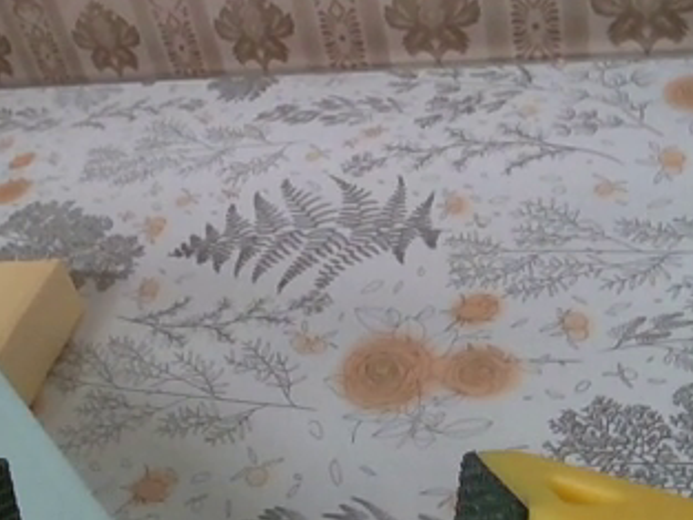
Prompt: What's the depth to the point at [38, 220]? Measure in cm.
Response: 56.7 cm

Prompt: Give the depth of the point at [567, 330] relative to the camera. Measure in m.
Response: 0.418 m

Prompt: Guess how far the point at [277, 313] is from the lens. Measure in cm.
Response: 46.0 cm

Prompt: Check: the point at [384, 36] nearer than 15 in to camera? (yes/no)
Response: No

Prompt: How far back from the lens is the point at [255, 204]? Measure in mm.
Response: 533 mm

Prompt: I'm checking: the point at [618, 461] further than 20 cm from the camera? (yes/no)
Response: Yes

